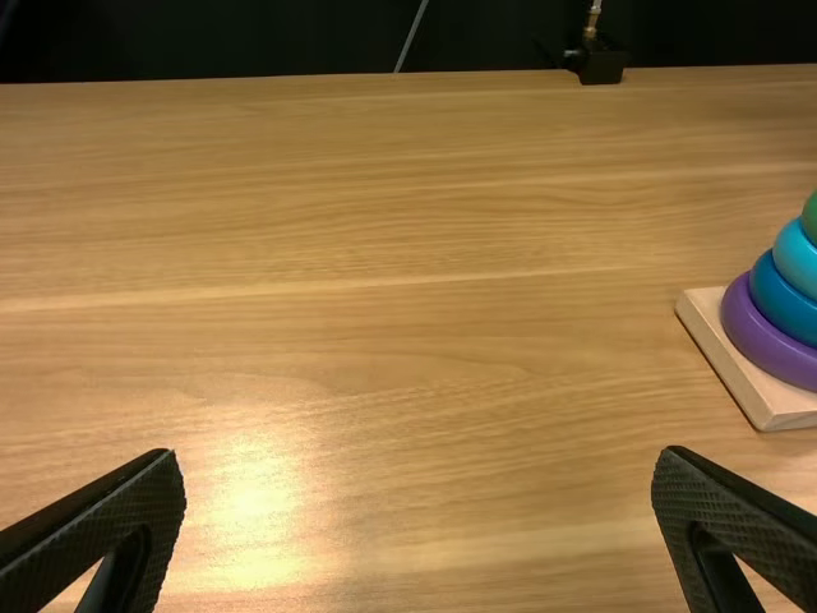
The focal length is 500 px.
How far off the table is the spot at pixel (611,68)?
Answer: 0.017 meters
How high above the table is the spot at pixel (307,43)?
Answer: 0.025 meters
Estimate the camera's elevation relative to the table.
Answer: 0.209 meters
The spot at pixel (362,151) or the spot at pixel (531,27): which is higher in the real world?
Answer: the spot at pixel (531,27)
